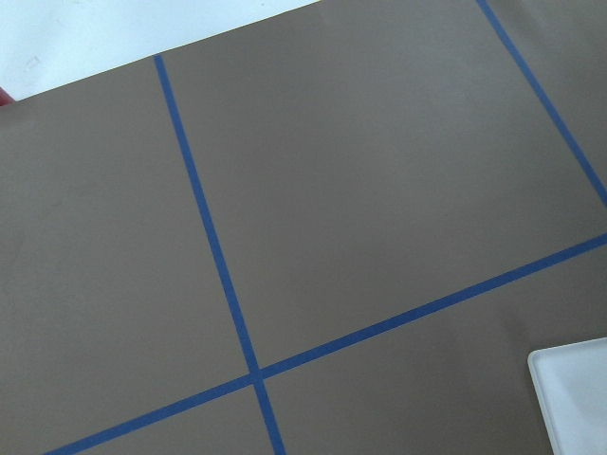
Tell me the distance from the viewpoint to the spot at pixel (27, 268). (in meters) No need to be exact.
Answer: 0.46
Check if the spot at pixel (108, 294) is closer to camera than the spot at pixel (458, 16). Reply YES or NO.
Answer: YES
How far is the spot at pixel (362, 114) from me, looking through this camera? (in meters) No need to be exact.
Answer: 0.50
What's the range from the camera to the spot at pixel (212, 133)? (in meters) No need to be exact.
Answer: 0.49
Range to the spot at pixel (288, 27)? (in meters) No need to be exact.
Answer: 0.53
Depth reading at the spot at pixel (309, 147)? (in meters) No need to be exact.
Answer: 0.49
